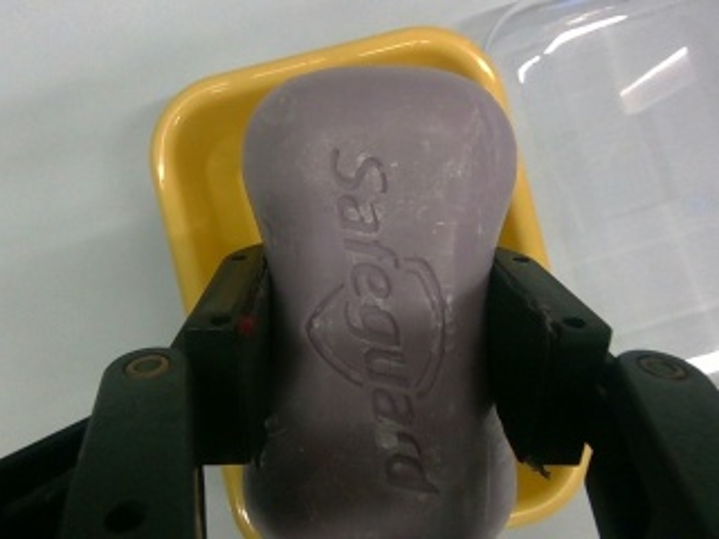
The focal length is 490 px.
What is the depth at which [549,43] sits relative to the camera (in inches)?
6.30

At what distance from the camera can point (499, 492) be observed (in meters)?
0.08

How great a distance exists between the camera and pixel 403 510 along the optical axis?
0.07m

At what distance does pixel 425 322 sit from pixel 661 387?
31 millimetres

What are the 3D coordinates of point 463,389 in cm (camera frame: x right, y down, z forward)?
(1.6, 1.8, 7.5)

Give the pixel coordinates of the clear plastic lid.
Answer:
[641,192]

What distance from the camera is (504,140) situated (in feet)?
0.24

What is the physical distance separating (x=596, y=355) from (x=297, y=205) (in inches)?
1.85

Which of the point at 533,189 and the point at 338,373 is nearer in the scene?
the point at 338,373

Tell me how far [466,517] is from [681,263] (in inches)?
5.07

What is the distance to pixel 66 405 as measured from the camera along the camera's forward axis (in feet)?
0.50

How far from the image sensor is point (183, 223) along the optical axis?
121 mm

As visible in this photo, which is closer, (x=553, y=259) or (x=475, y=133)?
(x=475, y=133)

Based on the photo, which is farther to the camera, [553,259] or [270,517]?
[553,259]

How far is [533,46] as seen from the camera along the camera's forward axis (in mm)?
160

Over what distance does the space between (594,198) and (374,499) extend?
0.421 ft

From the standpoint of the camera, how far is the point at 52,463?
0.06 m

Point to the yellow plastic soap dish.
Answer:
(189,178)

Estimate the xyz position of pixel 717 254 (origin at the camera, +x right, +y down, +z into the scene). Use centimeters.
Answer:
(11.4, -0.5, 16.2)
